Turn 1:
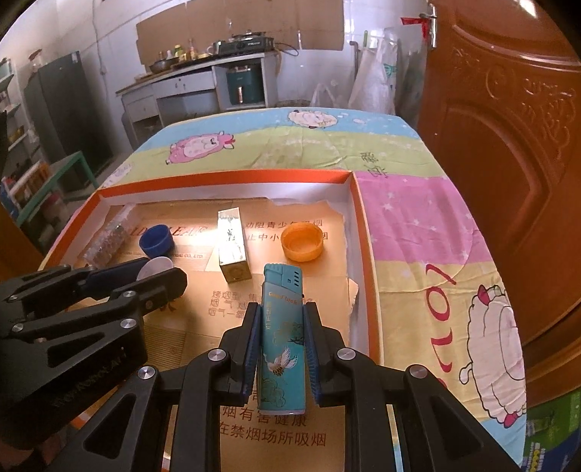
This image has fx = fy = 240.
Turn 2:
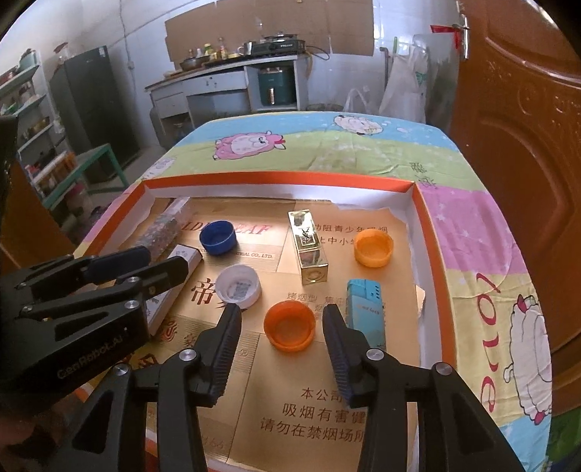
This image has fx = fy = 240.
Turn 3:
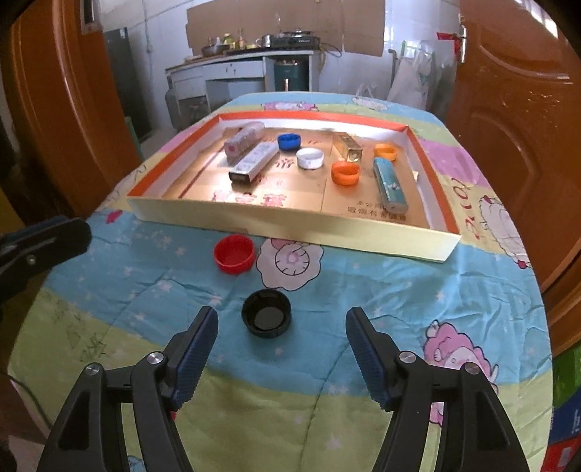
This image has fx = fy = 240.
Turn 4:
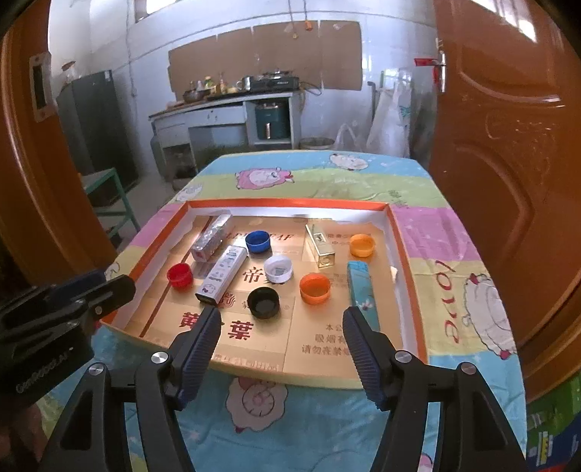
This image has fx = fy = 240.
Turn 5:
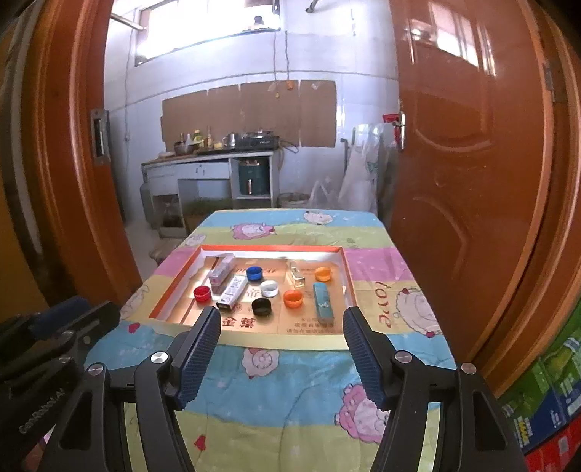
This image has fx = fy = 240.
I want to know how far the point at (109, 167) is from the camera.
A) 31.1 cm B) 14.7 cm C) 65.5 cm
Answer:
A)
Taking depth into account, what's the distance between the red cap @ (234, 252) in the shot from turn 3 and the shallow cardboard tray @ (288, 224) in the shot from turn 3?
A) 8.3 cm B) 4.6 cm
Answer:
B)
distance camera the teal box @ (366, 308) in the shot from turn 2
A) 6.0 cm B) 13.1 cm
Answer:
B)
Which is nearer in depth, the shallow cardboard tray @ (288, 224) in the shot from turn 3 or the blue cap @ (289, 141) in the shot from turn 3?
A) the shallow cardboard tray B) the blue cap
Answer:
A)
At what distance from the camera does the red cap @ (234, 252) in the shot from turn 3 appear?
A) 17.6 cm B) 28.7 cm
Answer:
A)
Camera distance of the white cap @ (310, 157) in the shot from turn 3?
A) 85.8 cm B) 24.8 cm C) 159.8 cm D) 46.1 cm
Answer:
B)
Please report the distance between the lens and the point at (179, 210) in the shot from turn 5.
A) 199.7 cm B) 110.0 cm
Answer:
A)
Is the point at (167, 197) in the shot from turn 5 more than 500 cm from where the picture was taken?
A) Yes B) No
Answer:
B)
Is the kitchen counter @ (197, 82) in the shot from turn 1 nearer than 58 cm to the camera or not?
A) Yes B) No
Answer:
B)
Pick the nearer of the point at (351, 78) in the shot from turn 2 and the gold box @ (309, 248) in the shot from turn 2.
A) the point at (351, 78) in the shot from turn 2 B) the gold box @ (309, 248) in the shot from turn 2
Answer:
B)
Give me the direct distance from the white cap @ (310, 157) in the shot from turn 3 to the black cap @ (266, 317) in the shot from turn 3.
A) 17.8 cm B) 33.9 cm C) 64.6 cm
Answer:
A)
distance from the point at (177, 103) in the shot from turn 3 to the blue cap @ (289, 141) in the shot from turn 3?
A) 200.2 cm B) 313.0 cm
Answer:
A)
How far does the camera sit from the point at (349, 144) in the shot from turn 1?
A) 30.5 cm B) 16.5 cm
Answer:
A)
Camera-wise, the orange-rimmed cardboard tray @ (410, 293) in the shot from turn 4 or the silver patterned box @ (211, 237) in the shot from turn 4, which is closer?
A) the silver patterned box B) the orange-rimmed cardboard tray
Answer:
B)
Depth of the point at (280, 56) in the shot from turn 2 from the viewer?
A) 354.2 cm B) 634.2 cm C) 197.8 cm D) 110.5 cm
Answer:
D)
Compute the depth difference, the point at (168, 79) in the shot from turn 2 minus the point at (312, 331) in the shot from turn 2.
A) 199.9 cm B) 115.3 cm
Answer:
B)
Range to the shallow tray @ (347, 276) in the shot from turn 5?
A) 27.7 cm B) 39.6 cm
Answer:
B)
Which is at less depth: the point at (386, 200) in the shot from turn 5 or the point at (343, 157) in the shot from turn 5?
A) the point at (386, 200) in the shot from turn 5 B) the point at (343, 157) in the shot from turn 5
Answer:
A)
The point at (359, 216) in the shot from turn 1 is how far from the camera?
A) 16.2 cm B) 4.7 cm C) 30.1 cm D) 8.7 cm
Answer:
A)
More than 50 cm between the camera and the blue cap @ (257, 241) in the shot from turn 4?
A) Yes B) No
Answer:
B)
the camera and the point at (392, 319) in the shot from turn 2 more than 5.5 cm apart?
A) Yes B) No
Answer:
A)
